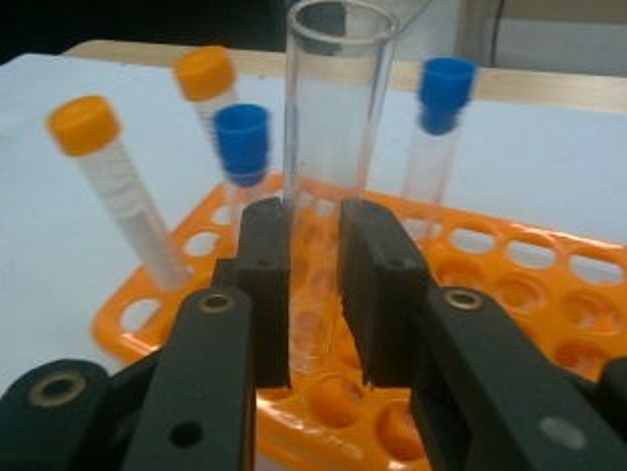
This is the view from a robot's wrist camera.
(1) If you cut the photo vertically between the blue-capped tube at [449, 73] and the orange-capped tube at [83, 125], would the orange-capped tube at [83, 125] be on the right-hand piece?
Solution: no
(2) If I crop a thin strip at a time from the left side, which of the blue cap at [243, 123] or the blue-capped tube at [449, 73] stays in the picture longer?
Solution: the blue-capped tube
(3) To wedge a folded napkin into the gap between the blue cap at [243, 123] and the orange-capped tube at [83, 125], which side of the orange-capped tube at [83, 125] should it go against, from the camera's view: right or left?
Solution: right
